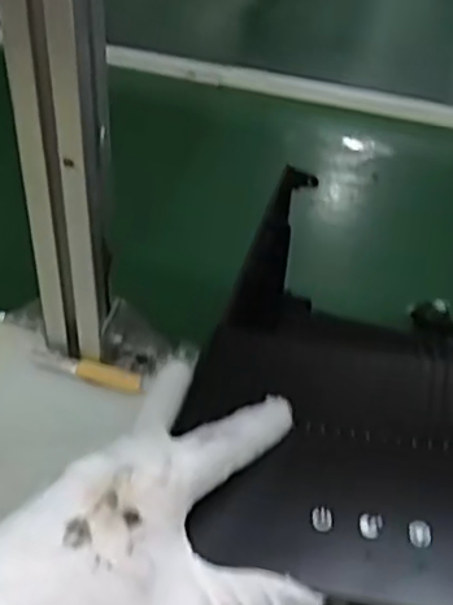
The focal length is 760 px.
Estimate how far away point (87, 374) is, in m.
0.534
